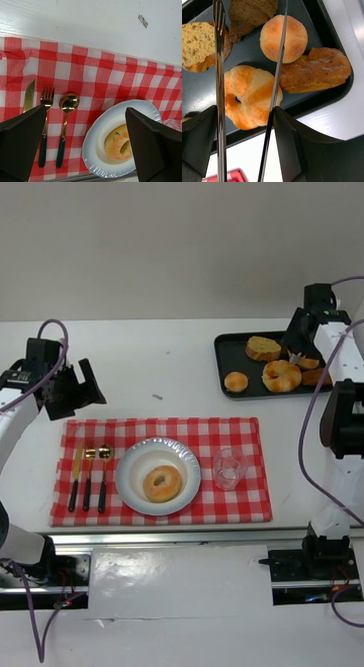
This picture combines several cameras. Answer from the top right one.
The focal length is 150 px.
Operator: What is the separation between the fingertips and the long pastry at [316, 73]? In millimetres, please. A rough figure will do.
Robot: 111 mm
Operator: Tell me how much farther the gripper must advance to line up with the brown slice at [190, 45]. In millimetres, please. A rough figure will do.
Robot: 125 mm
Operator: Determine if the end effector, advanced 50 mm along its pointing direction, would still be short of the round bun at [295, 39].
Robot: yes
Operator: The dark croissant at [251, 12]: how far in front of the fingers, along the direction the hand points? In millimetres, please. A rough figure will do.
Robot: 122 mm
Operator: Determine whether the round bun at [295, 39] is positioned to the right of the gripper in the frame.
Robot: yes
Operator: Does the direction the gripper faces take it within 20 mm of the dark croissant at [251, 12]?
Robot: no
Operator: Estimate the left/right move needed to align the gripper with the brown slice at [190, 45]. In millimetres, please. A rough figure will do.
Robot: left 91 mm
